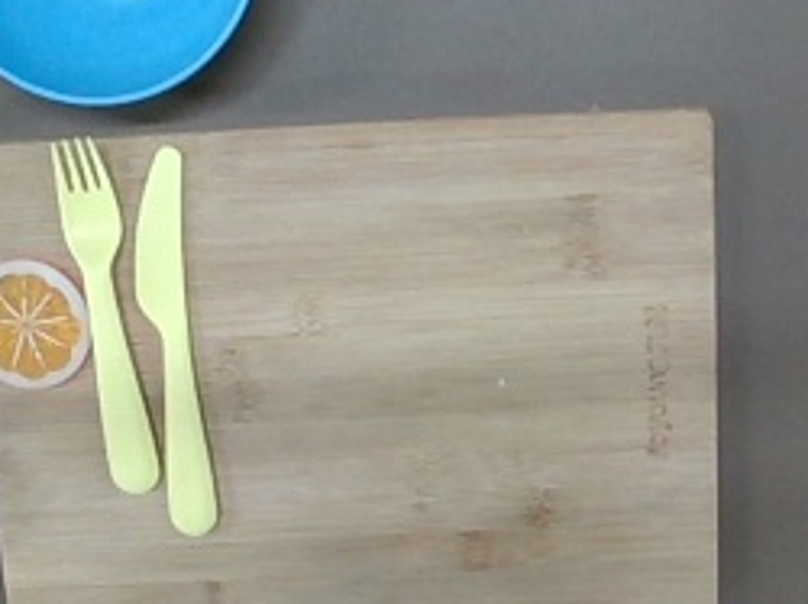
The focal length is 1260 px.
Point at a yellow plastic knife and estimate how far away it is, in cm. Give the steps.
Pixel: (179, 337)
Opposite edges: (152, 161), (192, 533)
Apparent size = √((192 − 152)² + (533 − 161)²) = 374 px
True size ≈ 16.8 cm
Distance = focal length × true size / apparent size = 1260 × 16.8 / 374 = 56.6 cm
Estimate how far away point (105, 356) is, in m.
0.552
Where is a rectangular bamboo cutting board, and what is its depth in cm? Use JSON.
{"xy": [386, 385], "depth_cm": 55.9}
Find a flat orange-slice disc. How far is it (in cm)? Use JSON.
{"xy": [30, 324], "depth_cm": 55.2}
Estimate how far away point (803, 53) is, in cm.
54.3
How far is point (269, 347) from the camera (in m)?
0.555
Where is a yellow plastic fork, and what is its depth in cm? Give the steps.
Pixel: (108, 318)
Opposite edges: (76, 141), (143, 493)
Apparent size = √((143 − 76)² + (493 − 141)²) = 358 px
True size ≈ 15.9 cm
Distance = focal length × true size / apparent size = 1260 × 15.9 / 358 = 56.0 cm
